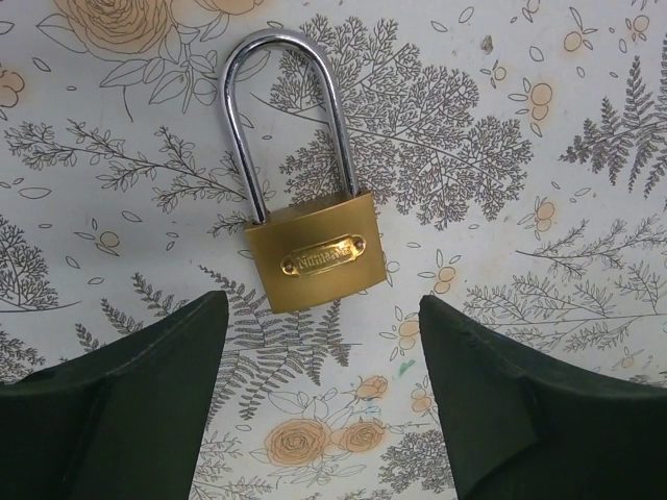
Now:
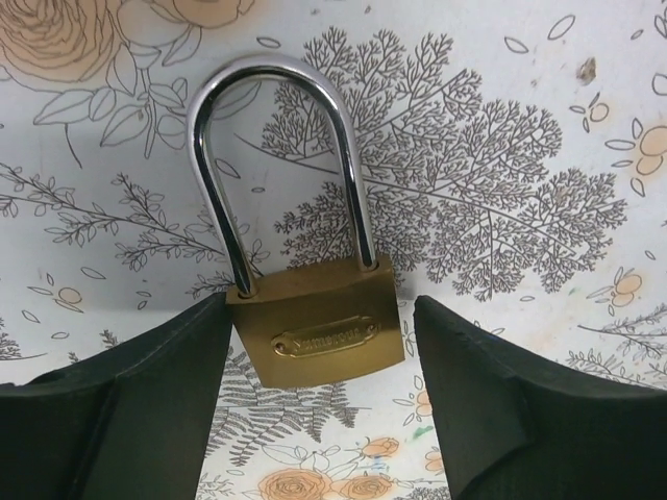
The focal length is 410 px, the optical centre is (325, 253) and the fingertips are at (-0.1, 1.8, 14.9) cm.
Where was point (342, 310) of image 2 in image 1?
[336, 229]
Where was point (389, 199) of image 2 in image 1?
[363, 143]
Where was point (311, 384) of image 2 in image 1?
[312, 305]
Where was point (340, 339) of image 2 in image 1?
[335, 255]
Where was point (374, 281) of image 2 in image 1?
[358, 202]
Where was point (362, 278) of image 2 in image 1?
[349, 201]
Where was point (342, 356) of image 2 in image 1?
[337, 273]
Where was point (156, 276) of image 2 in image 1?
[184, 217]
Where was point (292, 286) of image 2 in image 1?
[295, 213]
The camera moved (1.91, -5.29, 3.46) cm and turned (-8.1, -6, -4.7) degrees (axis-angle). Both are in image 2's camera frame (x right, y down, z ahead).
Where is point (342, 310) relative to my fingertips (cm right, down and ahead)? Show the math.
Match in image 1: (336, 229)
Lens distortion: small
With the camera's turn undone = (336, 229) rotated by (8.1, 6, 4.7) degrees = (384, 172)
Shift in y = 172 - 310 = -138 px
Pixels from centre = 172 - 253 = -81 px
Depth = (focal length × move down - pixels from centre × move ahead) / shift = (410 × (-5.29) - (-81) × 3.46) / (-138) = (-2168.9 - (-280.26)) / (-138) = -1888.64 / (-138) = 13.7 cm
Right of the camera = (x - centre x) × depth / focal length = (342 - 325) × 13.7 / 410 = 0.6 cm
Down from the camera = (y - centre y) × depth / focal length = (310 - 253) × 13.7 / 410 = 1.9 cm
From the fingertips = (right, down, depth) - fingertips = (0.6, 1.9, 13.7) - (-0.1, 1.8, 14.9) = (0.7, 0.1, -1.2) cm
Between the fingers? yes
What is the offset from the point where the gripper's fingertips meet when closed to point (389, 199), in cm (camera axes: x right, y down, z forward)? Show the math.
Match in image 1: (363, 143)
Lens distortion: small
With the camera's turn undone = (363, 143) rotated by (8.1, 6, 4.7) degrees = (422, 81)
Shift in y = 81 - 199 = -118 px
Pixels from centre = 81 - 253 = -172 px
Depth = (focal length × move down - pixels from centre × move ahead) / shift = (410 × (-5.29) - (-172) × 3.46) / (-118) = (-2168.9 - (-595.12)) / (-118) = -1573.78 / (-118) = 13.3 cm
Right of the camera = (x - centre x) × depth / focal length = (389 - 325) × 13.3 / 410 = 2.1 cm
Down from the camera = (y - centre y) × depth / focal length = (199 - 253) × 13.3 / 410 = -1.8 cm
From the fingertips = (right, down, depth) - fingertips = (2.1, -1.8, 13.3) - (-0.1, 1.8, 14.9) = (2.2, -3.6, -1.6) cm
Between the fingers? no
